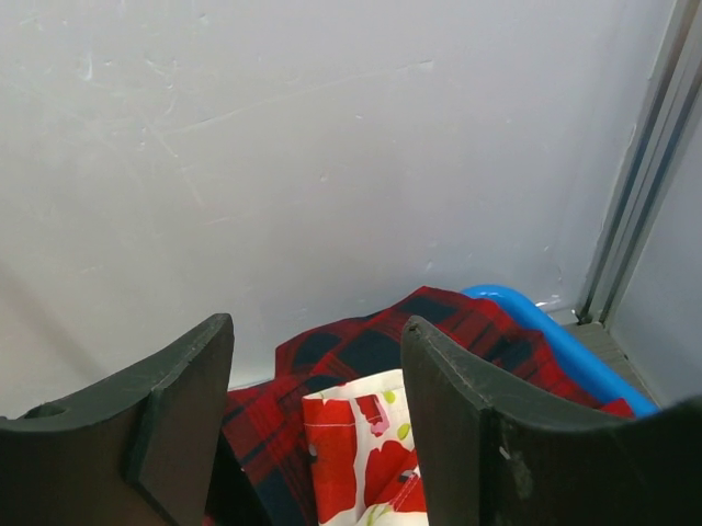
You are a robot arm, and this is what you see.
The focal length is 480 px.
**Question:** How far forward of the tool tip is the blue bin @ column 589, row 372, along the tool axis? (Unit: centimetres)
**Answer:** 9.3cm.

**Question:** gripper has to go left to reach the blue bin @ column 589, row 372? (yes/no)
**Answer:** No.

